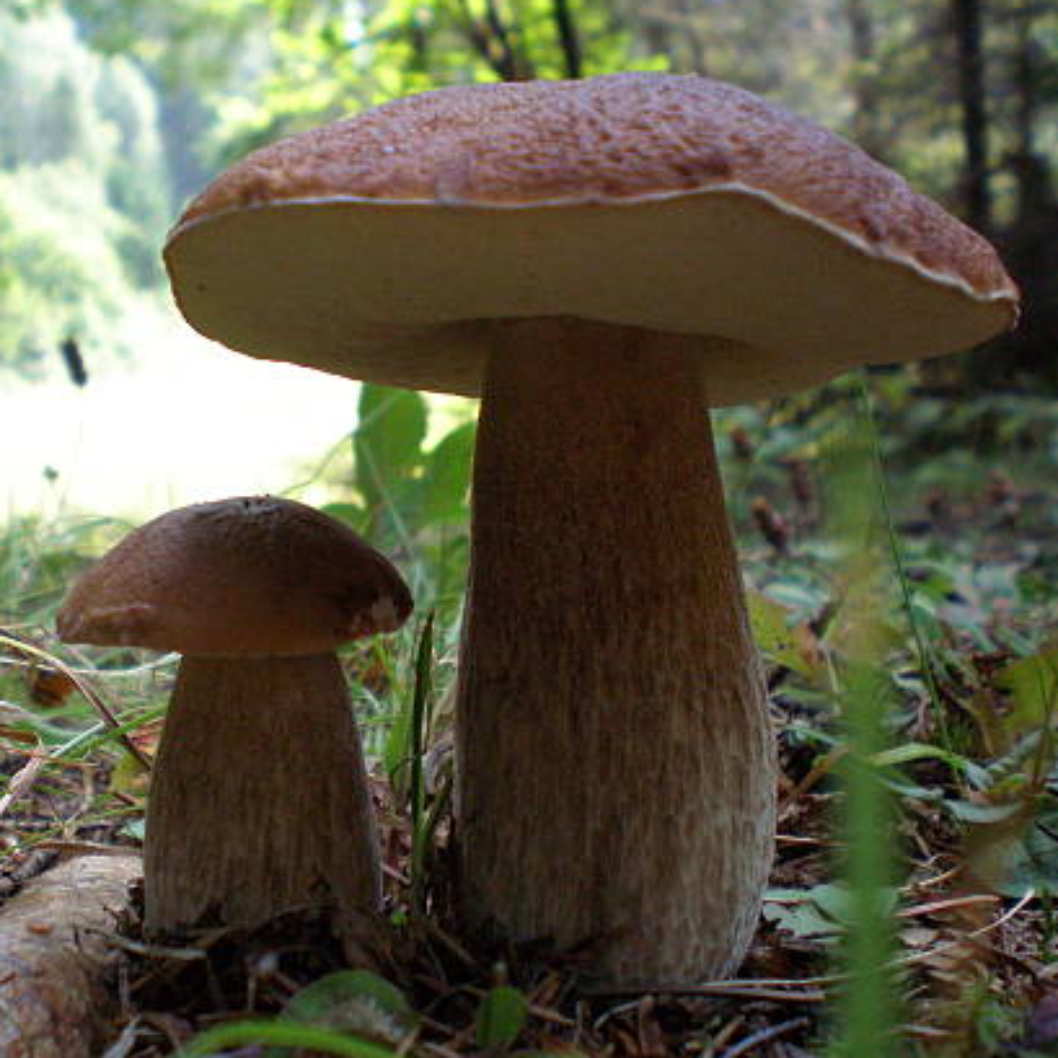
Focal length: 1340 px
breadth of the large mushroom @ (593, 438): 13.8 centimeters.
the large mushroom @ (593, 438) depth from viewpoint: 21.3 centimeters.
